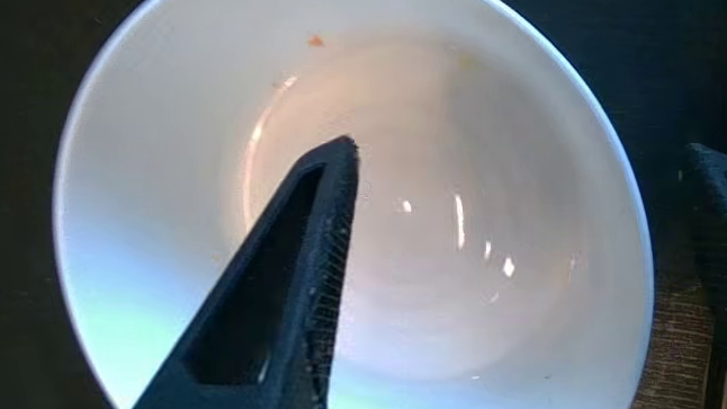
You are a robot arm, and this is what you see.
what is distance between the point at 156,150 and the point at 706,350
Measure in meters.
0.136 m
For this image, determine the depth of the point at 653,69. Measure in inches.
6.0 in
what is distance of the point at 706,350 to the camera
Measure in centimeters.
16.0 cm
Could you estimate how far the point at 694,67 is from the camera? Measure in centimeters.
15.0 cm
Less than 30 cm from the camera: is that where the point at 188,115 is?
yes
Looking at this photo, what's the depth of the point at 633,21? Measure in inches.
6.0 in
